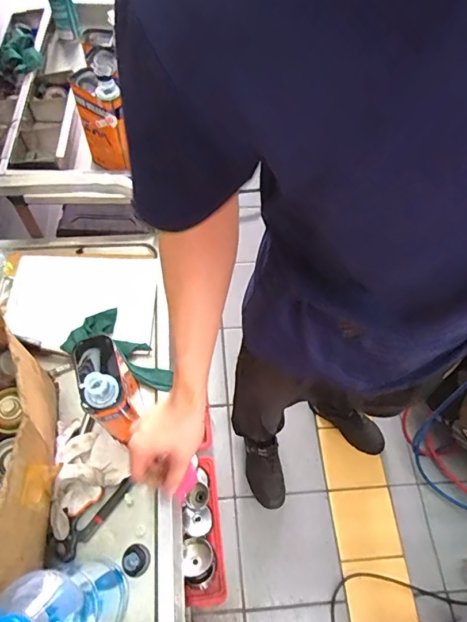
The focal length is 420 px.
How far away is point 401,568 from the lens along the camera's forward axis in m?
1.287

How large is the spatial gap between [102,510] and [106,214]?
834 millimetres

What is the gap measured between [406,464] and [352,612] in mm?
480

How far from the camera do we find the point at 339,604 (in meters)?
1.236

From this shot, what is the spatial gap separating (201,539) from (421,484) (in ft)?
2.529

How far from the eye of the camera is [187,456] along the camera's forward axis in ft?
1.749

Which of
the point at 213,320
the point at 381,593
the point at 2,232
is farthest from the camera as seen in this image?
the point at 381,593

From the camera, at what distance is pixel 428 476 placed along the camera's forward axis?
4.630 ft

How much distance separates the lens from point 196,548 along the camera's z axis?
3.585ft

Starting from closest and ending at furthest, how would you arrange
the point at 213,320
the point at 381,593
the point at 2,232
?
the point at 213,320 → the point at 2,232 → the point at 381,593

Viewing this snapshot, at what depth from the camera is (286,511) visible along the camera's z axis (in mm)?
1358

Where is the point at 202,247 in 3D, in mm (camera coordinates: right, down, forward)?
(-36, -72, 485)

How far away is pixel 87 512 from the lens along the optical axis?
660 millimetres

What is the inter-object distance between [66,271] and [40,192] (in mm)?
160

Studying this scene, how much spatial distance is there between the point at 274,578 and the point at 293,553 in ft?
0.302

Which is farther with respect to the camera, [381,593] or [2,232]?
[381,593]

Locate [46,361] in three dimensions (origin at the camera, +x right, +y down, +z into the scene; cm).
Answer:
(-35.2, 9.5, 77.9)

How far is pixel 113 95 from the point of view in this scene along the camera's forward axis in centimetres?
81.6

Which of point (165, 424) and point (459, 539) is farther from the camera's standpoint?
point (459, 539)

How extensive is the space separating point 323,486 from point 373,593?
0.325 m

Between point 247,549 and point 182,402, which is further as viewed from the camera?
point 247,549

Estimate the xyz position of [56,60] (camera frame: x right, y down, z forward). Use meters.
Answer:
(-0.491, -0.692, 1.182)

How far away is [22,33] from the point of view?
1.089m
